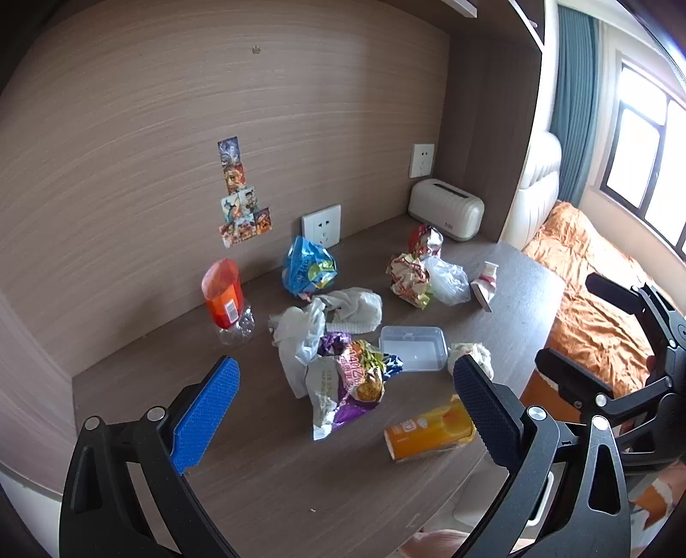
<question>Checking: how far is the point at (143, 410) from my camera right now?
(1) 15.4 inches
(2) 9.8 inches
(3) 6.2 inches</question>
<answer>(2)</answer>
<question>Checking: how far is the point at (238, 189) from my camera right now?
(1) 13.2 inches
(2) 7.4 inches</question>
<answer>(1)</answer>
<question>Checking: how far is the point at (287, 166) from my camera right now?
(1) 14.5 inches
(2) 8.6 inches</question>
<answer>(1)</answer>
